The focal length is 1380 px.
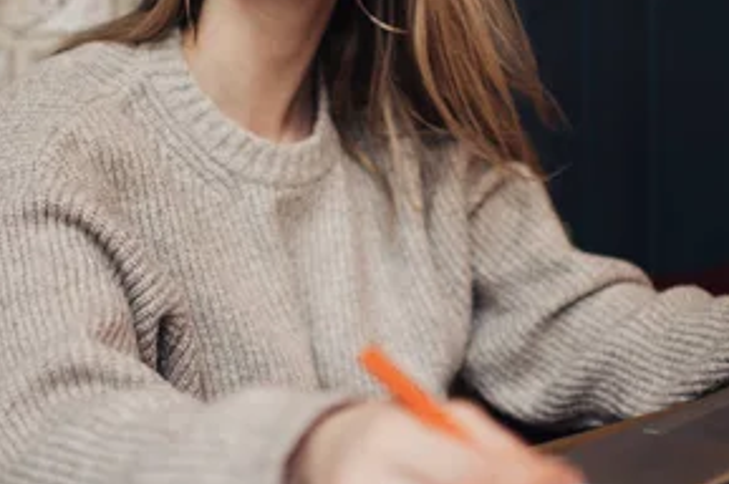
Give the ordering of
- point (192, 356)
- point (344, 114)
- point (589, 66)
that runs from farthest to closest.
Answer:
point (589, 66)
point (344, 114)
point (192, 356)

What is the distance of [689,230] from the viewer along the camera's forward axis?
2242 mm

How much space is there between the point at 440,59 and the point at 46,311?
710 mm

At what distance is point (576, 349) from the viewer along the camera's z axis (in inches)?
59.2

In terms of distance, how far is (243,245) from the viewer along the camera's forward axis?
138 centimetres

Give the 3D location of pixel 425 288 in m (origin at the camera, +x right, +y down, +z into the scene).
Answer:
(0.07, 0.05, 1.53)

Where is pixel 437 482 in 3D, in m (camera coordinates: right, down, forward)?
(0.04, 0.12, 0.69)

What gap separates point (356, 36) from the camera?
5.43 ft

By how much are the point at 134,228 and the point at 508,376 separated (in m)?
0.50

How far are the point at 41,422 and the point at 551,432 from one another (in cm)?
81

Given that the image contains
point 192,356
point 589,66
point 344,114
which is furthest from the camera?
point 589,66

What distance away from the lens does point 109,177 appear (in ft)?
4.16

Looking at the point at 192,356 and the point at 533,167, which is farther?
the point at 533,167

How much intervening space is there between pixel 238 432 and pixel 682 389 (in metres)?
0.70

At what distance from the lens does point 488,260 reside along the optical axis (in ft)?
5.26

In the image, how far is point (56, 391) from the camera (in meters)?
0.95

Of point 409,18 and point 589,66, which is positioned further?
point 589,66

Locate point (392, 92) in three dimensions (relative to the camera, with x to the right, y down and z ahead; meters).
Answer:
(0.03, -0.17, 1.60)

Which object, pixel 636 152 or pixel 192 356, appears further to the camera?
pixel 636 152

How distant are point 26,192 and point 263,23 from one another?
0.43m

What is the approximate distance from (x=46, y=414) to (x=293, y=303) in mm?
495

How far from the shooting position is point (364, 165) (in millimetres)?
1557

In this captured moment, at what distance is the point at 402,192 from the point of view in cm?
155
